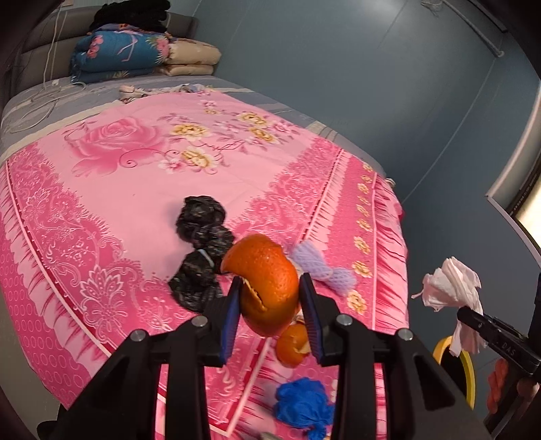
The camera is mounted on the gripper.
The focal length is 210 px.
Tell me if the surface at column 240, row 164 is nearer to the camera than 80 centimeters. yes
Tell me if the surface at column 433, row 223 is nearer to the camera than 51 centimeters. no
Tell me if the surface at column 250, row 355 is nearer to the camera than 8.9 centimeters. no
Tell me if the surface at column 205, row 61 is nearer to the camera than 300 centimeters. yes
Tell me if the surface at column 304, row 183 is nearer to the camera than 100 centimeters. yes
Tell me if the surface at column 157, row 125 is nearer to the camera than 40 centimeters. no
